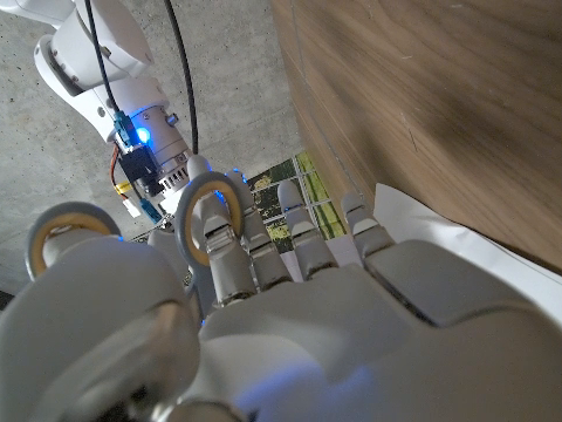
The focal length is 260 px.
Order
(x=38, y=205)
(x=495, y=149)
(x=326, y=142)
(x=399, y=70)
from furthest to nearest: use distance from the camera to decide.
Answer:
1. (x=38, y=205)
2. (x=326, y=142)
3. (x=399, y=70)
4. (x=495, y=149)

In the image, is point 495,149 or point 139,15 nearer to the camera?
point 495,149

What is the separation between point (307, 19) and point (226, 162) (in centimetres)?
57.9

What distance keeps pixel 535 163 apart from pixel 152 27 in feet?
2.523

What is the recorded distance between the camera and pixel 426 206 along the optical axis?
0.280 meters

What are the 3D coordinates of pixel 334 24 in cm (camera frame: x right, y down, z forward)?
(6.2, -21.2, 34.0)

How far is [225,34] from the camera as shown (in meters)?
0.684

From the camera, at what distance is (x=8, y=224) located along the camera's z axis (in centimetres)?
84.8

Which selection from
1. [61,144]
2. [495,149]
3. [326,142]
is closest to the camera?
[495,149]

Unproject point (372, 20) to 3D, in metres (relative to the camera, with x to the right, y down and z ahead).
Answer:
(0.080, -0.158, 0.254)

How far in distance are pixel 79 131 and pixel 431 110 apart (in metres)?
0.898

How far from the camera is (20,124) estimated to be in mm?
659

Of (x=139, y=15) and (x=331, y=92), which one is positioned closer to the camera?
(x=331, y=92)

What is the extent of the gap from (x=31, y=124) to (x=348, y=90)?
2.847ft

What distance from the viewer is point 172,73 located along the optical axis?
0.706m

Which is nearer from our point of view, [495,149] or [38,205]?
[495,149]

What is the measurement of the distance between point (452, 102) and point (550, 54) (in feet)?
0.215

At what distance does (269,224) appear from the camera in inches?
32.77

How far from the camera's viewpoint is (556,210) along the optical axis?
6.10 inches

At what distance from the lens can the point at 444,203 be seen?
9.84 inches

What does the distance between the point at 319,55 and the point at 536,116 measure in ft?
1.170

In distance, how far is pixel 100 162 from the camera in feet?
2.633

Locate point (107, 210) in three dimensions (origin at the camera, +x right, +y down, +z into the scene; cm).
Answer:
(-68.1, -0.2, 93.4)
